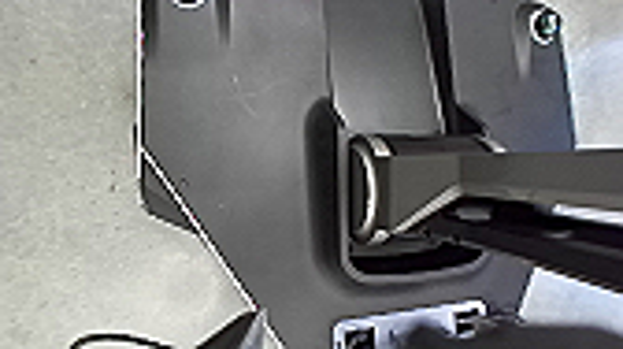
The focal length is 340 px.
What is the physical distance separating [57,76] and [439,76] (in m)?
0.68

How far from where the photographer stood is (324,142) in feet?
1.36

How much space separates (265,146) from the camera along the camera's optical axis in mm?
403

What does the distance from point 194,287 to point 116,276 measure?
5.96 inches

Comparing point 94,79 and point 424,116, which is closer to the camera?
point 424,116

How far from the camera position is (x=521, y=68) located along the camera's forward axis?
0.53 m

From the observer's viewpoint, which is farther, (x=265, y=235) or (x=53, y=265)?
(x=53, y=265)

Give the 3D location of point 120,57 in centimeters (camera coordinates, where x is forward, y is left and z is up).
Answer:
(64.1, 36.4, 22.4)

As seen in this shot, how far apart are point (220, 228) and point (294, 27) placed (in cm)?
26.6

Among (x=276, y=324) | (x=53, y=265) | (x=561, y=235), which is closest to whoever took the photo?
(x=561, y=235)

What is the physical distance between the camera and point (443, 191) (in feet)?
0.91

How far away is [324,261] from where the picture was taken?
1.318 ft

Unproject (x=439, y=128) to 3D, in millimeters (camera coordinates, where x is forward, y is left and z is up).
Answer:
(509, -194, 70)

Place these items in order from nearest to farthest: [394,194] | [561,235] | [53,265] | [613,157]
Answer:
1. [613,157]
2. [561,235]
3. [394,194]
4. [53,265]

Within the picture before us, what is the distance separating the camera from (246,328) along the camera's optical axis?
97 millimetres

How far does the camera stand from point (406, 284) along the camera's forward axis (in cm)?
43.0

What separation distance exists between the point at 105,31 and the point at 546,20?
76.6 cm

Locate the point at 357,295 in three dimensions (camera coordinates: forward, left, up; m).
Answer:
(0.409, -0.057, -0.147)

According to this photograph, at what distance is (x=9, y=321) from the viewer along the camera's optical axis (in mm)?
607

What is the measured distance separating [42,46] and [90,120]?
15.4 centimetres

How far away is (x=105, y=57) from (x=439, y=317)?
721 millimetres

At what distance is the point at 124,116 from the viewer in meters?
0.66

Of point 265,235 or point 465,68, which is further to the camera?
point 465,68
